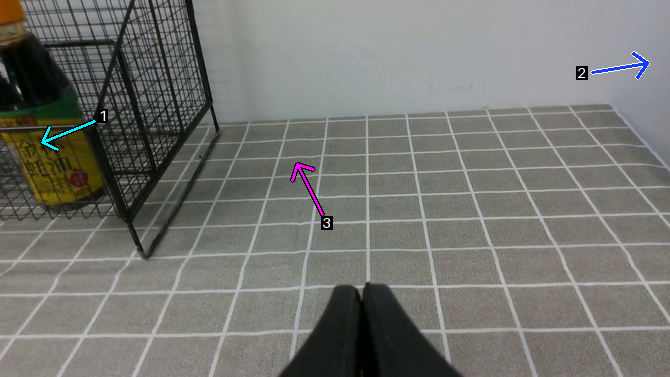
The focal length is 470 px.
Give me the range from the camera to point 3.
~19.9 inches
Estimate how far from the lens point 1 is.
~13.4 inches
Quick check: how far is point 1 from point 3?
~9.3 inches
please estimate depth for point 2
~21.9 inches
